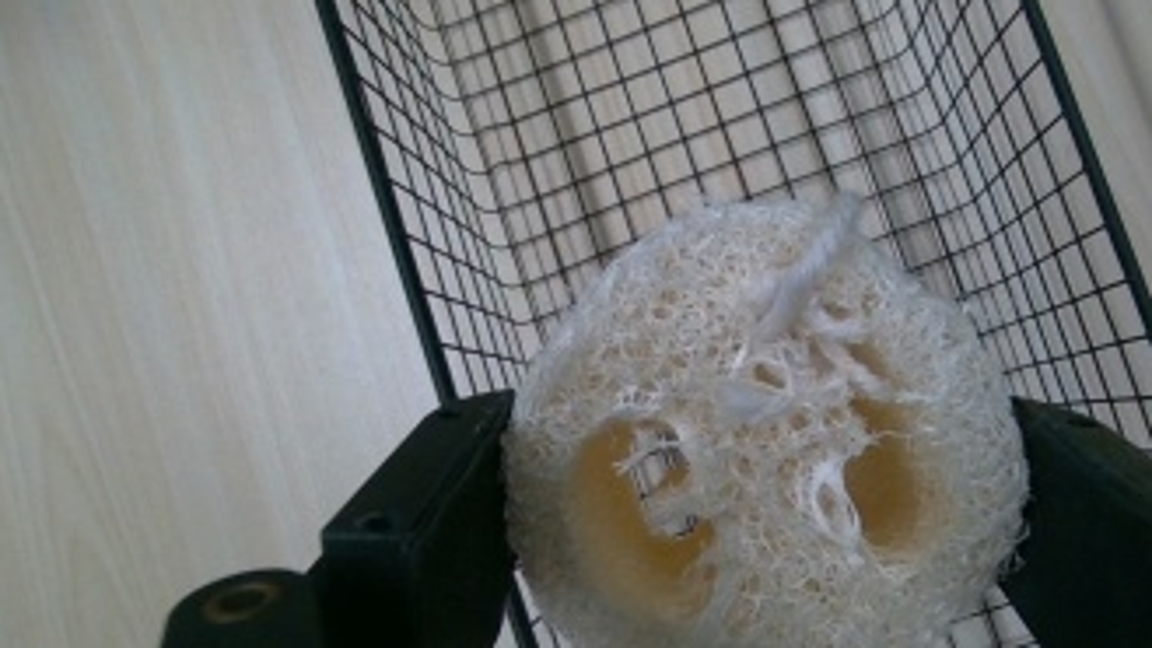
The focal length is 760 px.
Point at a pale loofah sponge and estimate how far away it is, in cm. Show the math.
Position in the image: (765, 460)
Opposite edges: (581, 646), (930, 297)
Apparent span = sqrt((930 - 581)**2 + (646 - 297)**2) = 494 px
Real span ~ 5.4 cm
Depth = focal length * real span / apparent span = 760 * 5.4 / 494 = 8.3 cm
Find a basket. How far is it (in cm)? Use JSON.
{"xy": [579, 96], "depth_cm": 24.8}
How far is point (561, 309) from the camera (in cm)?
24.6
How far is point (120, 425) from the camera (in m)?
0.26
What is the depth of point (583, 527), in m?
0.08
